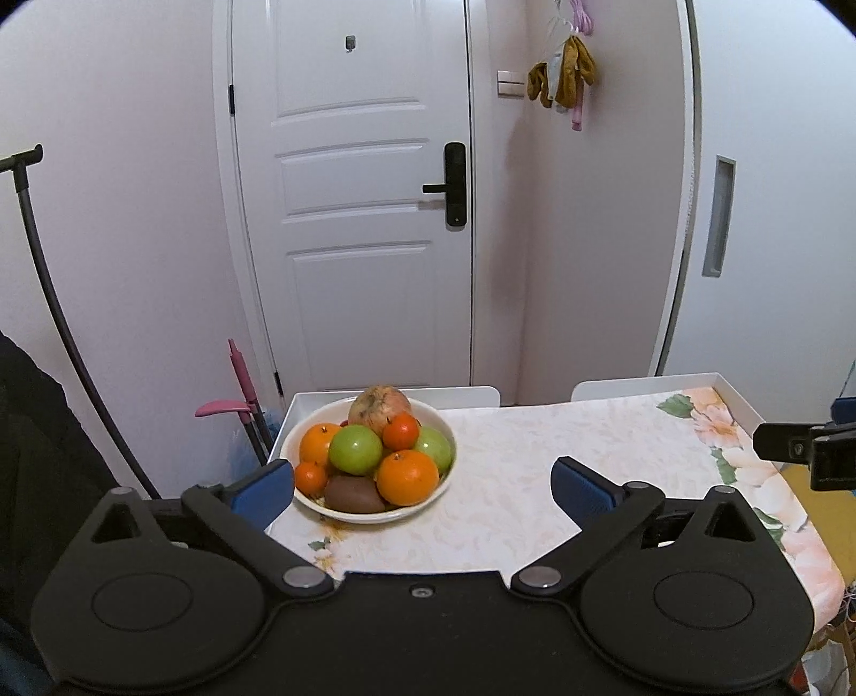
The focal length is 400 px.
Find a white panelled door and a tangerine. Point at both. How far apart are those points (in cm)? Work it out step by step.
White panelled door: pixel (364, 214), depth ≈ 120.5 cm
Tangerine: pixel (400, 431), depth ≈ 38.1 cm
Offset across the image ≈ 58.2 cm
Depth offset = 120.5 − 38.1 = 82.4 cm
Straight-line distance = √(offset across the image² + depth offset²) = √(58.2² + 82.4²) = 100.9 cm
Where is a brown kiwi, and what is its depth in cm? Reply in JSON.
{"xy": [353, 494], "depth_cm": 36.2}
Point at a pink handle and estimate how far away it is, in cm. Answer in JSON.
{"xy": [241, 375], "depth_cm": 59.8}
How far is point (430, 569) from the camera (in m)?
0.332
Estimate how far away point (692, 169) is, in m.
0.428
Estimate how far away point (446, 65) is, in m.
0.955
